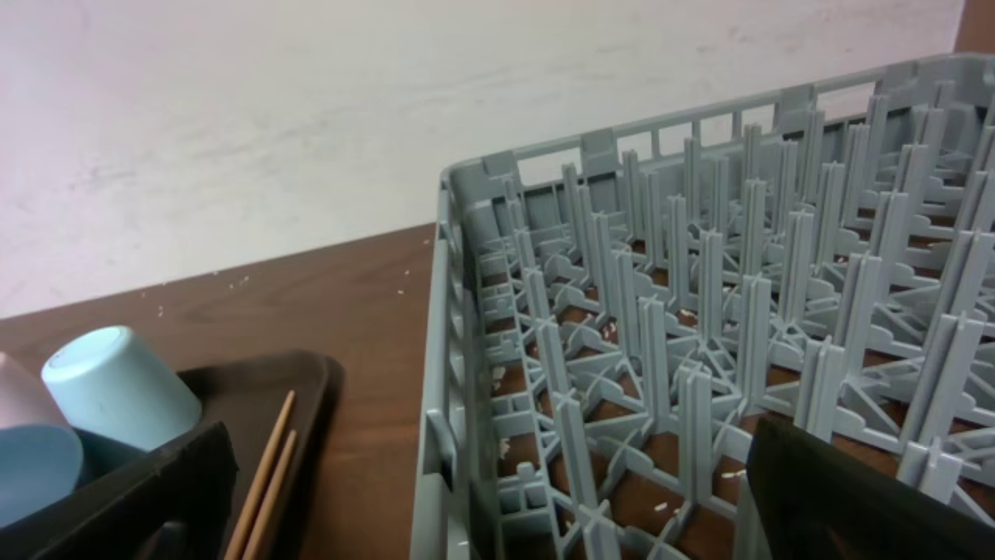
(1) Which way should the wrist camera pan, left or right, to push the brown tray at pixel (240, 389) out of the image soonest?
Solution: right
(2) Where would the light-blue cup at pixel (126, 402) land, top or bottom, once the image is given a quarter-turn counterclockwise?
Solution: bottom
